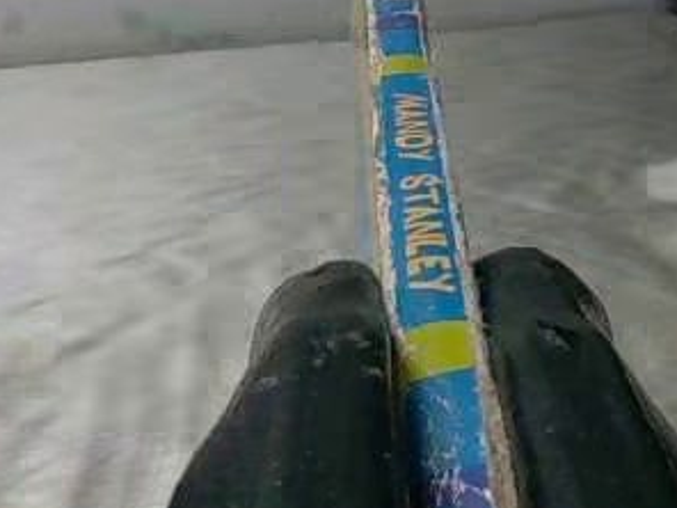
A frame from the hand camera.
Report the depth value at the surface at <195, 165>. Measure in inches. About 41.8 in
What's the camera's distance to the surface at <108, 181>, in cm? About 104.0 cm
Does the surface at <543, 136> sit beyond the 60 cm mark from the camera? Yes
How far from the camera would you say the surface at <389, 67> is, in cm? About 13.0 cm
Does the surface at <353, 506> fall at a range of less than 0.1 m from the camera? Yes
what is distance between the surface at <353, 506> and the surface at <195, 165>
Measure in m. About 1.019 m
